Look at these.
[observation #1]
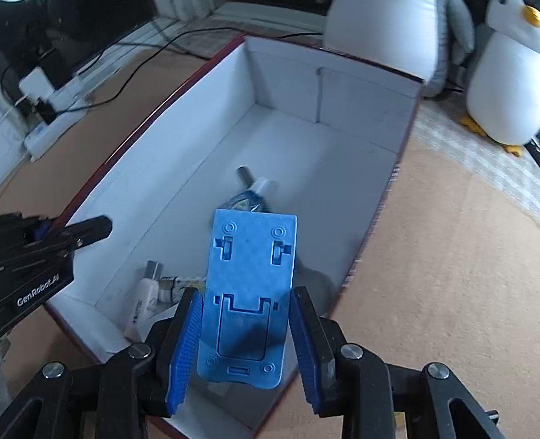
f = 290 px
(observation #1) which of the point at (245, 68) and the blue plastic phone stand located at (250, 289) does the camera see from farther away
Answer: point at (245, 68)
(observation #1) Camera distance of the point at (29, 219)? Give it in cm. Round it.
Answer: 16
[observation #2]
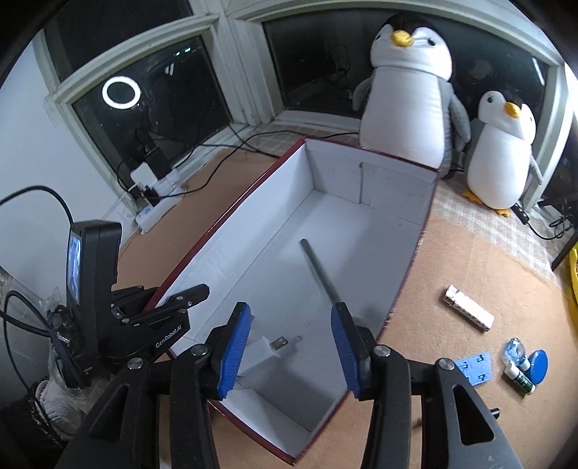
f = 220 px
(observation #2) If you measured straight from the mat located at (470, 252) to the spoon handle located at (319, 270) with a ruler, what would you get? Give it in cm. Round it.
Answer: 23
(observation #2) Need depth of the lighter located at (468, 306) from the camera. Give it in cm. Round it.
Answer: 20
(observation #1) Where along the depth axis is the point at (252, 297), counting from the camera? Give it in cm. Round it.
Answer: 12
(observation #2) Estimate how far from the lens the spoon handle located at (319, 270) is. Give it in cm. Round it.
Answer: 28
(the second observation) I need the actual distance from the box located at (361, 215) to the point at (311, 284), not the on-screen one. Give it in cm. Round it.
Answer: 13
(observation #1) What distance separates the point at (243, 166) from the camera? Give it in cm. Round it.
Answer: 30
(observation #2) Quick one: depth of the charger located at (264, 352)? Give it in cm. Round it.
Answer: 20
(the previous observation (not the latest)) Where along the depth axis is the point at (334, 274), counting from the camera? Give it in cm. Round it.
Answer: 25
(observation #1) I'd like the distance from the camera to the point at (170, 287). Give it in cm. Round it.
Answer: 24
